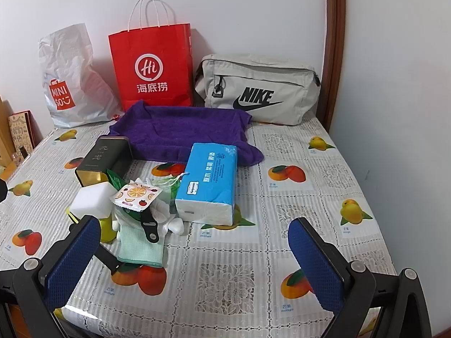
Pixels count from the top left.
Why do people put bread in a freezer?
To keep it fresh longer
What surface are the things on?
They are on a table with a white, fruit-patterned cover.
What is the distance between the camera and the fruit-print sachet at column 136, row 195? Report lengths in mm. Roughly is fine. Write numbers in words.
three hundred nineteen millimetres
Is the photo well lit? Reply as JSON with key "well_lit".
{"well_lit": true}
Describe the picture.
Two gripper fingers reach over a fruit-patterned table holding a blue box, a dark box, small packages and a purple cloth, with three bags against the wall.
